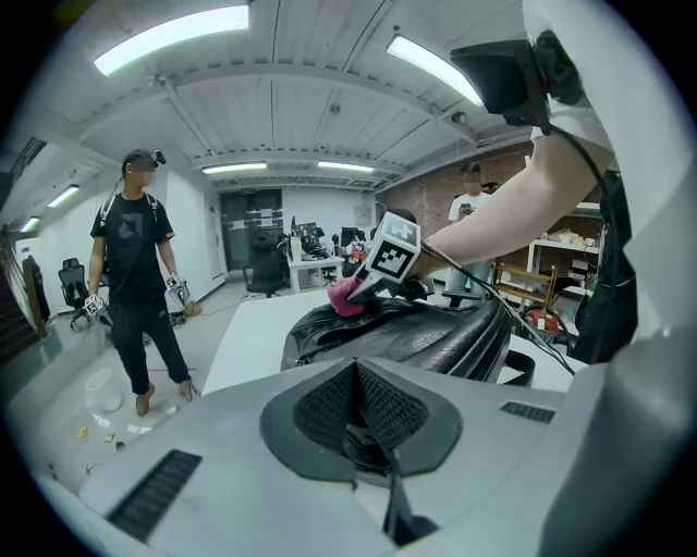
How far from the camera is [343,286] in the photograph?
339 mm

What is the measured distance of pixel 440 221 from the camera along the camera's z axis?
324.6 cm

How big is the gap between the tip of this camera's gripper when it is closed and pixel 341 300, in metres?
0.238

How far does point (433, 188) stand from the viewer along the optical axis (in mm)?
3246

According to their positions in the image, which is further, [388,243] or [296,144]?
[296,144]

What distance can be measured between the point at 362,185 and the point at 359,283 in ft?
17.236

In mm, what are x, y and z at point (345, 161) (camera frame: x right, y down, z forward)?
(-163, -2587, 3181)

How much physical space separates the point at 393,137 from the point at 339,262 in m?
2.701

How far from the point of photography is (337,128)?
2.199 m

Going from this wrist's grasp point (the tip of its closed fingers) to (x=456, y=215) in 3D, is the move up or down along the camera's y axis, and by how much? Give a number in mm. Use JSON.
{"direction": "up", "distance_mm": 647}

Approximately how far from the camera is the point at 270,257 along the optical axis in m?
2.569

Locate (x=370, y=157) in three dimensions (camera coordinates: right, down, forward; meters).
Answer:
(0.406, -2.816, 3.294)

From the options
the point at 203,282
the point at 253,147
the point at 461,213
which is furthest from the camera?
the point at 203,282

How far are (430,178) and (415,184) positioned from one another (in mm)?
491

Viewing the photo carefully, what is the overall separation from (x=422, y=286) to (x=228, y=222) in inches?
215.44

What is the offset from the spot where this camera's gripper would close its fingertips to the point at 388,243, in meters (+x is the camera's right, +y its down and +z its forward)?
(0.041, -0.103, 0.114)

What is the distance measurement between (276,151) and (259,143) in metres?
0.409

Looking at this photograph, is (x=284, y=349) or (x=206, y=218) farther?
(x=206, y=218)

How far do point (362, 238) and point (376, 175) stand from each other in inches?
101.72

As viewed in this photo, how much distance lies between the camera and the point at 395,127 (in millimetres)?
2155

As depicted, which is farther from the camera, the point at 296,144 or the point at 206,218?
the point at 206,218

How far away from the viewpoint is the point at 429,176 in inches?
129.42

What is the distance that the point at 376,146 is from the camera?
2.798 metres

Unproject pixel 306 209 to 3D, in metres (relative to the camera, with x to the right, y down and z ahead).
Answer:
(-1.348, -2.015, 4.474)

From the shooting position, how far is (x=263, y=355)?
0.950 ft

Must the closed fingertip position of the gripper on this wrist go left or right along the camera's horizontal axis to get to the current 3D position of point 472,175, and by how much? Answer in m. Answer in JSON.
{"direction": "right", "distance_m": 1.050}

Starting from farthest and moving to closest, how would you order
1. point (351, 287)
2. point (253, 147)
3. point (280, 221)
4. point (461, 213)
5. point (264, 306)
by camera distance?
point (280, 221)
point (253, 147)
point (461, 213)
point (264, 306)
point (351, 287)
